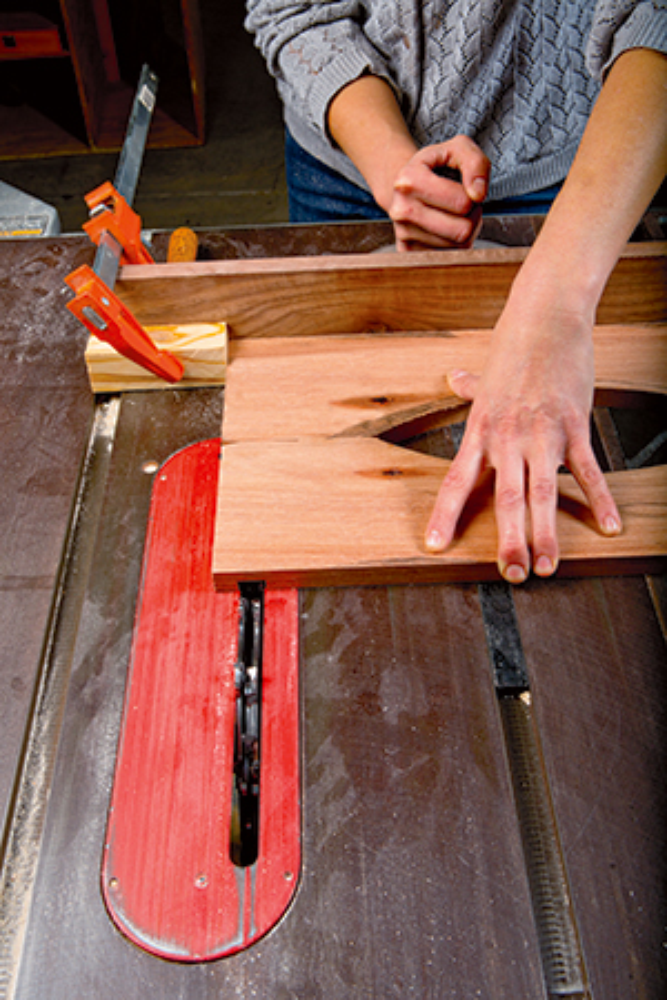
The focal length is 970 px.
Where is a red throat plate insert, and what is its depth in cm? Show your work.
Pixel: (196, 743)
Opposite edges: (196, 445), (201, 961)
Span in pixels = √((201 − 196)² + (961 − 445)²) = 516 px
Physical span ≈ 28.9 cm
Distance = focal length × physical span / span in pixels = 970 × 28.9 / 516 = 54.3 cm
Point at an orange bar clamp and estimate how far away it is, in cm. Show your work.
Pixel: (105, 298)
Opposite edges: (96, 190), (143, 367)
Span in pixels = √((143 − 96)² + (367 − 190)²) = 183 px
Physical span ≈ 12.2 cm
Distance = focal length × physical span / span in pixels = 970 × 12.2 / 183 = 64.7 cm
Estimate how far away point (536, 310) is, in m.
0.611
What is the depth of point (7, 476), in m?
0.662
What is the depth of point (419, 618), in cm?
58.9
